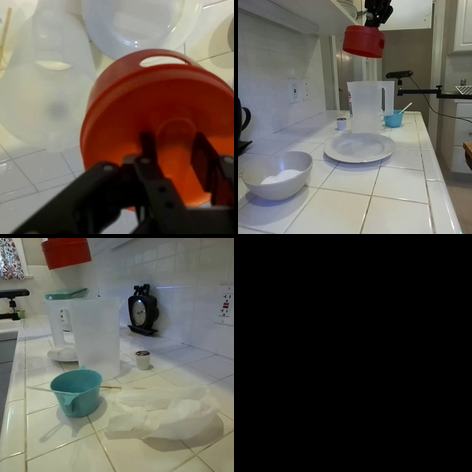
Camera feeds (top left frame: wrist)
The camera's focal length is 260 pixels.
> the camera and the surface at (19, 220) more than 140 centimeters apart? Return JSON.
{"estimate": false}
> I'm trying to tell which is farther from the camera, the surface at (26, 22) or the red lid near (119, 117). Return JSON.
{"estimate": "surface at (26, 22)"}
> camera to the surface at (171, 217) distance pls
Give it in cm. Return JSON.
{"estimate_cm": 8.0}
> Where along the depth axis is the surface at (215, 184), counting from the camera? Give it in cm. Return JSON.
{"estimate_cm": 12.8}
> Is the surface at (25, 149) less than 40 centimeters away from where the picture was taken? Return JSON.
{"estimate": false}
